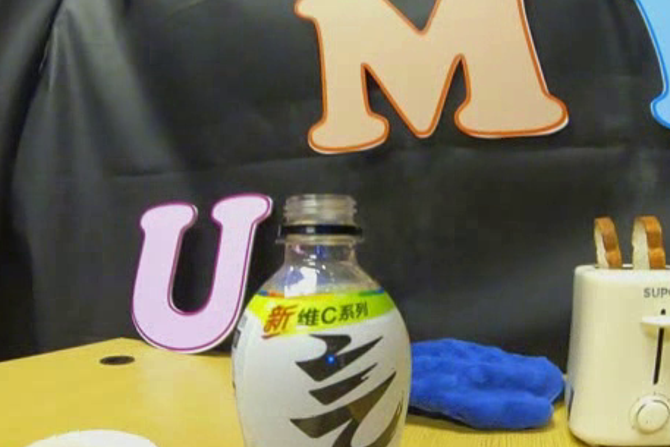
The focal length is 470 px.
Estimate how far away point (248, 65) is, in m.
0.765
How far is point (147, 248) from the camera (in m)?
0.887
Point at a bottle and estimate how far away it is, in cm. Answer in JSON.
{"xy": [323, 346], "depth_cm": 13.6}
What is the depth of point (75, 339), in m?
0.978
